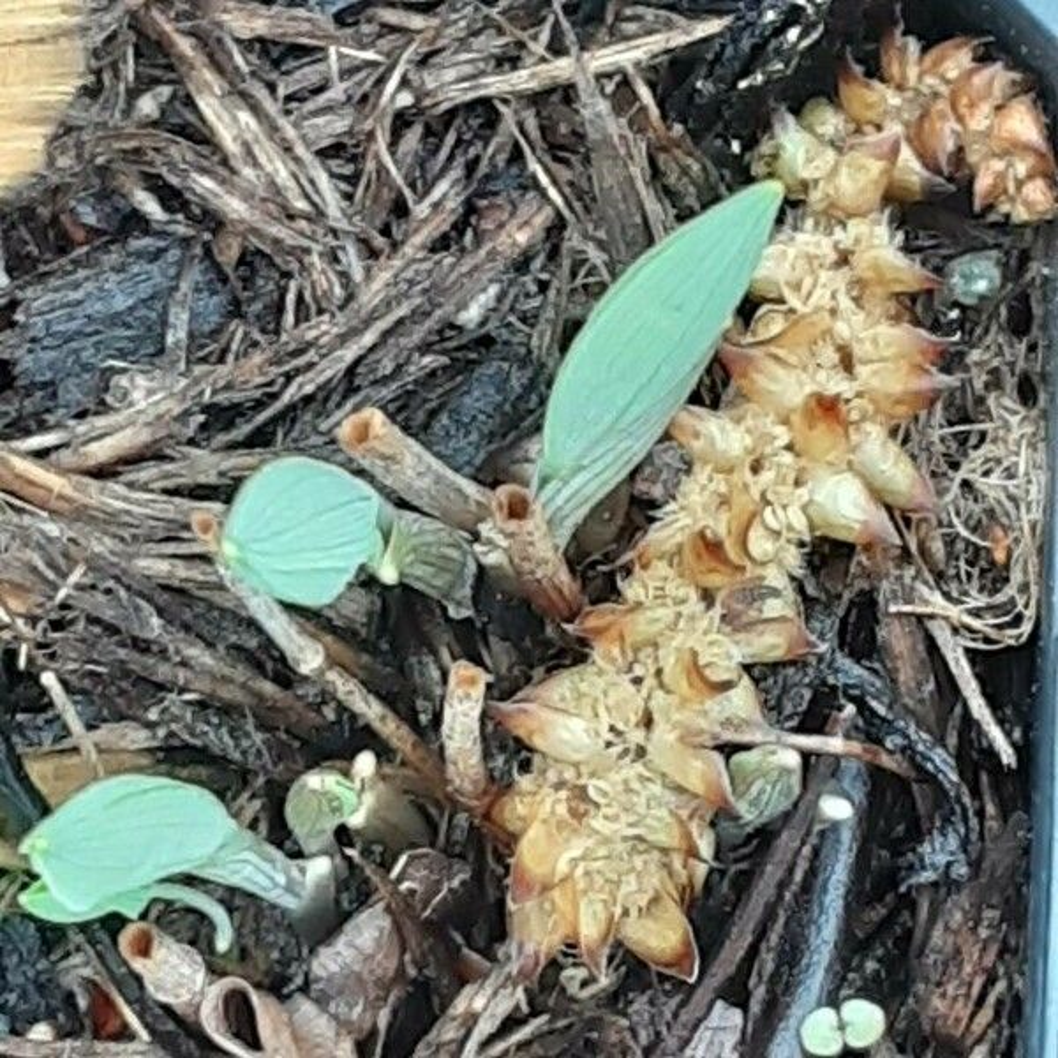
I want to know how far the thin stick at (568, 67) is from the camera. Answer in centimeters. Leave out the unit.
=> 24.7
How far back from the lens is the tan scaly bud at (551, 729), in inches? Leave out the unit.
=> 8.9
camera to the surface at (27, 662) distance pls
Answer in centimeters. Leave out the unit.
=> 24.0
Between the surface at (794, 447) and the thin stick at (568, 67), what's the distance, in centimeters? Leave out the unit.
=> 3.6
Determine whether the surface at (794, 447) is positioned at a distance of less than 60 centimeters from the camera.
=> yes
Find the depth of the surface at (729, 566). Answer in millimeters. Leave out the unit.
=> 232
